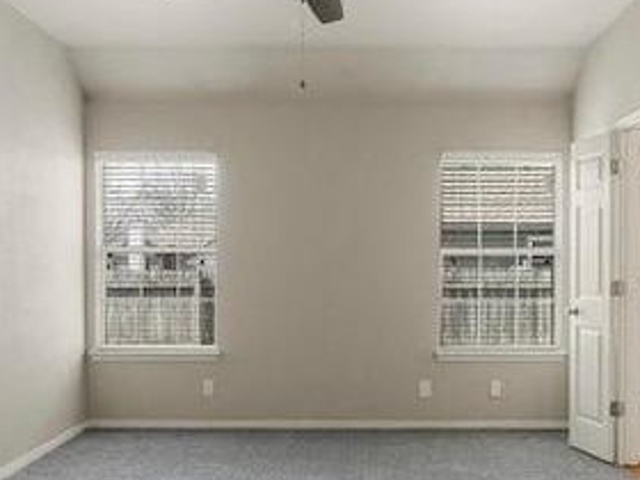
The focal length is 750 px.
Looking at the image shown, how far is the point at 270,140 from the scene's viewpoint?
5.71 meters

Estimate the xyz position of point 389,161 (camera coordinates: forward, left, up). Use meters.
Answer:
(5.66, -0.54, 0.59)

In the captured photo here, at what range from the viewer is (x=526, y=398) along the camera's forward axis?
5521 millimetres

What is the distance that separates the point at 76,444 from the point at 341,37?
3.29 m

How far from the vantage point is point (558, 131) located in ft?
18.4

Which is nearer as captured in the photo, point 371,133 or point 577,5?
point 577,5

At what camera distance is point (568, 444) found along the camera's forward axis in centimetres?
498

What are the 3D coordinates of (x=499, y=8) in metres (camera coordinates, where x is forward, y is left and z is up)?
(4.46, -1.07, 1.37)

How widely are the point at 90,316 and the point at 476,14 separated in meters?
3.53

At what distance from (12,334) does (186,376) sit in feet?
4.89

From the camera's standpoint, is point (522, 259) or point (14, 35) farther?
point (522, 259)

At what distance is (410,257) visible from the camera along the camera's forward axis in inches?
222

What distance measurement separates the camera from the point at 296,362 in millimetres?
5635

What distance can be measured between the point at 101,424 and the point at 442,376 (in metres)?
2.59

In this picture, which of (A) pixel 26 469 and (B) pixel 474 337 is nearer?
(A) pixel 26 469

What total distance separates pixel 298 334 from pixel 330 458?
1.18 meters

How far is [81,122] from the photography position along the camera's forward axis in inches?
225

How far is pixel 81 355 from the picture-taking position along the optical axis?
563 centimetres

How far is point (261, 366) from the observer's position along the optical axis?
565 centimetres

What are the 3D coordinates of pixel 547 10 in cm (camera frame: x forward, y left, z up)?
(449, -137, 137)

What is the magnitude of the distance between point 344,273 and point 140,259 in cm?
157
